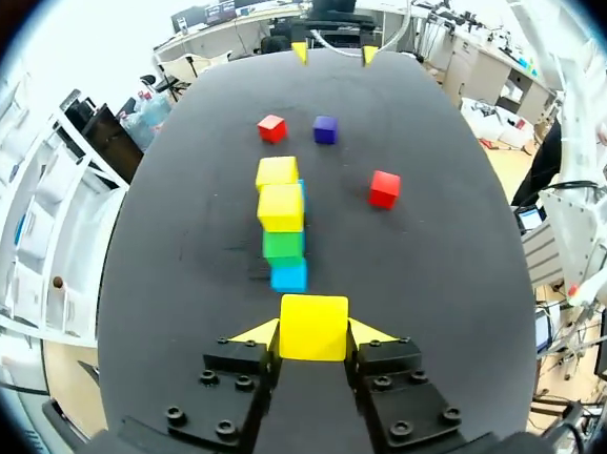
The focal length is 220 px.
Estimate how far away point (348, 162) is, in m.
0.297
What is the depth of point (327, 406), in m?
0.182
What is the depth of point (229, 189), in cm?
29.1
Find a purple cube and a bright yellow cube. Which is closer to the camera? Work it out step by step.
Purple cube: at (324, 125), depth ≈ 28.9 cm
Bright yellow cube: at (277, 169), depth ≈ 18.8 cm
Compare the depths: 18.8 < 28.9
Closer to the camera: bright yellow cube
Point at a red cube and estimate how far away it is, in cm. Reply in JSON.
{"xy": [384, 190], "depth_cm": 24.2}
